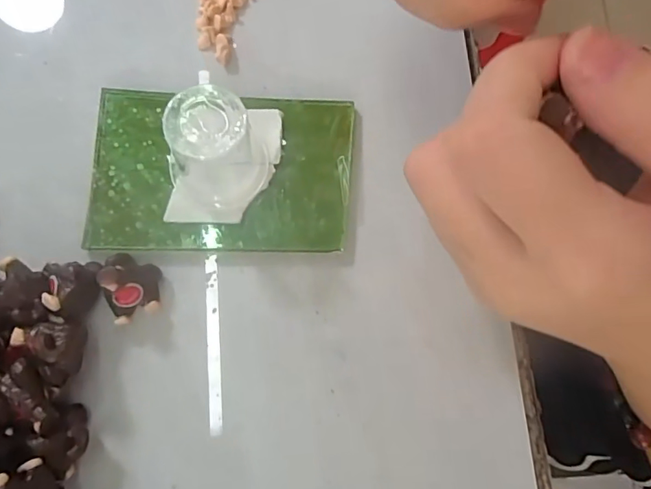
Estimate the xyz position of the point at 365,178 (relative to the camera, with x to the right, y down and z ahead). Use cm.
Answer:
(1.6, -2.7, 19.9)

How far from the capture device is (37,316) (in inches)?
6.33

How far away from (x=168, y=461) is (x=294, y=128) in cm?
13.6

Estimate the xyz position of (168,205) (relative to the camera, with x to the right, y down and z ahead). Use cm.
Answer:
(-6.1, -1.5, 18.3)

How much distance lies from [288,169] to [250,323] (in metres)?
0.063

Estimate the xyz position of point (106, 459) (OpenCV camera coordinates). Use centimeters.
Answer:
(-7.8, 7.7, 16.7)

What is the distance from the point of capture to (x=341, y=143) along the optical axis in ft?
0.652

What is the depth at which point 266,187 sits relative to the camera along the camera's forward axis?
18.9cm

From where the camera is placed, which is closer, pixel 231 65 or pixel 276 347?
pixel 276 347

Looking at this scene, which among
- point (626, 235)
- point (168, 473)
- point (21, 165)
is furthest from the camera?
point (21, 165)

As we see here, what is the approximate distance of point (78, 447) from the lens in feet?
0.508

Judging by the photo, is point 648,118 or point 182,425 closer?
point 648,118

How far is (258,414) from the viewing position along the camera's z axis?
0.586 feet

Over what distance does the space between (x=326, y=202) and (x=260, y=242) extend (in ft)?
0.099

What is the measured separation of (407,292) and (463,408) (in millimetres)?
48

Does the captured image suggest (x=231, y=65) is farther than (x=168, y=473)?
Yes

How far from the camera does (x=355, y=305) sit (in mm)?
187

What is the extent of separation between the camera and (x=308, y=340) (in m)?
0.183

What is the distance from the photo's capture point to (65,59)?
201 mm

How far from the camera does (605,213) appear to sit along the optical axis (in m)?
0.109

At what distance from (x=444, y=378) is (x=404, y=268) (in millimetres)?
44

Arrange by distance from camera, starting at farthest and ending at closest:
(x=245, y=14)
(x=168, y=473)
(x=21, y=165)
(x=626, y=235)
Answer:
(x=245, y=14) → (x=21, y=165) → (x=168, y=473) → (x=626, y=235)

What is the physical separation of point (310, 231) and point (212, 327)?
53 millimetres
